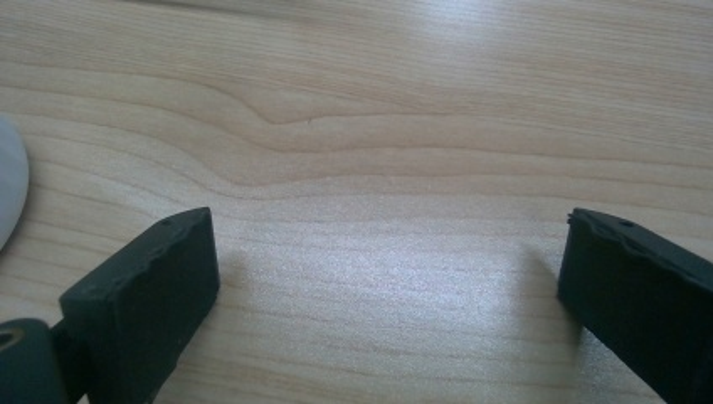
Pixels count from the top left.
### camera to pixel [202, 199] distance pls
11.0 centimeters

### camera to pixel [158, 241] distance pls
6.9 centimeters

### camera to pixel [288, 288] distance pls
9.8 centimeters

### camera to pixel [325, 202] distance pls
11.0 centimeters

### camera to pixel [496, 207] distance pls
10.9 centimeters

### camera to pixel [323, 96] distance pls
12.8 centimeters

